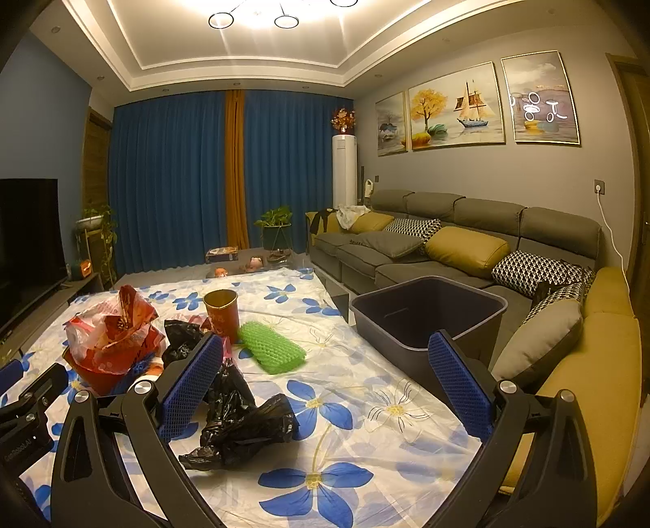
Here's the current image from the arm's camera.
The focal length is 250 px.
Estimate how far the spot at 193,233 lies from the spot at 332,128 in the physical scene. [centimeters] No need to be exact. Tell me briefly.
The distance separating the spot at 332,128 and the spot at 193,233 is roughly 251 centimeters.
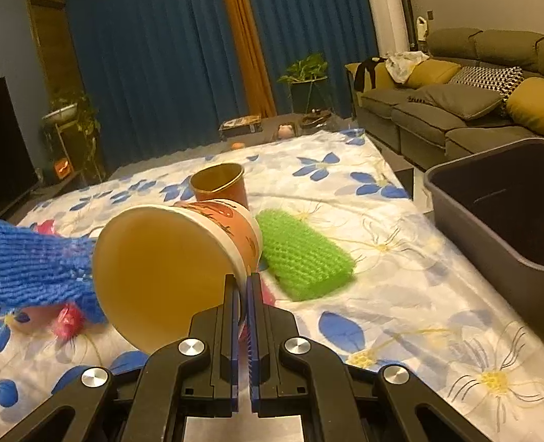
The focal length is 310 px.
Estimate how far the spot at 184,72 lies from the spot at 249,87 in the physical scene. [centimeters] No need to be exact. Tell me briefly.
The distance separating the spot at 249,87 and the spot at 184,72 is roughly 71 centimeters.
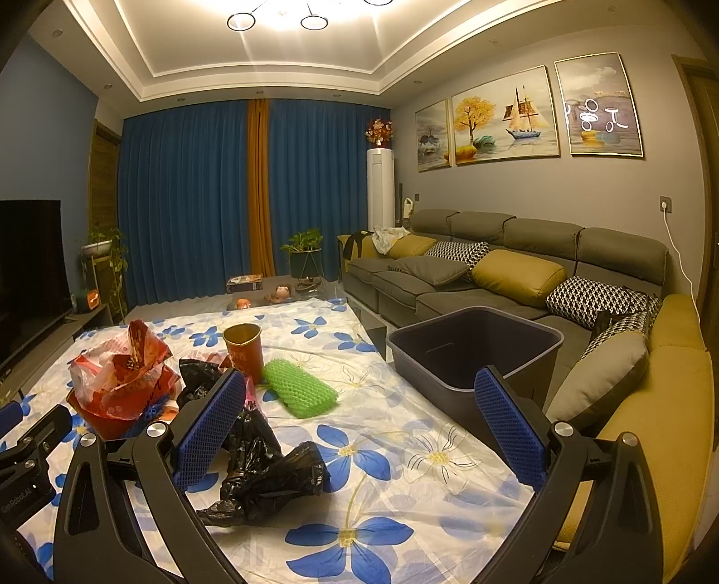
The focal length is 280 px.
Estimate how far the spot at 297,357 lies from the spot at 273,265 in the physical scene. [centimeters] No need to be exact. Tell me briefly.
The distance separating the spot at 273,265 and the spot at 297,357 is roughly 304 centimeters.
